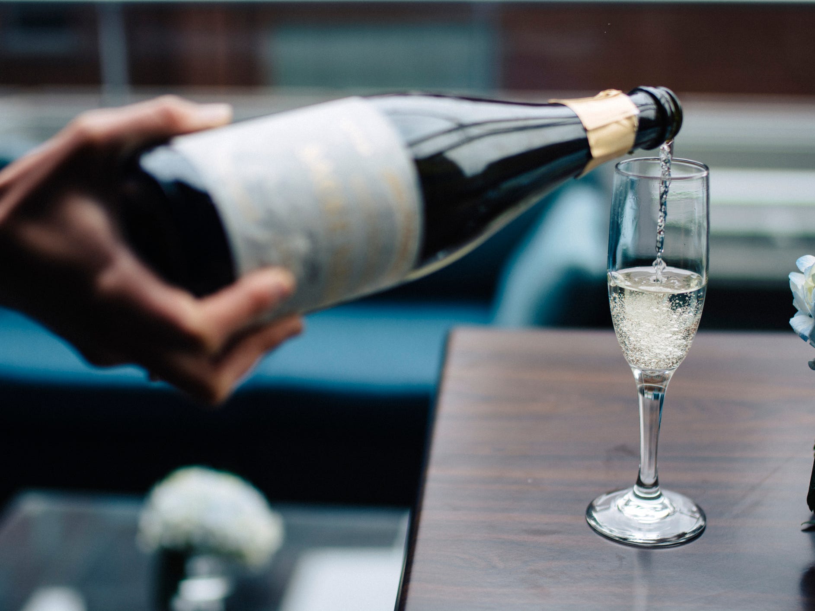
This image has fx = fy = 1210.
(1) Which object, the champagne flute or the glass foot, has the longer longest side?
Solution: champagne flute
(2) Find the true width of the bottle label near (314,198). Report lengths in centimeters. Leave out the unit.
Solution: 10.3
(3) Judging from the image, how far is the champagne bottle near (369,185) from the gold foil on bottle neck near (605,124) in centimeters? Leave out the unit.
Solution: 15.5
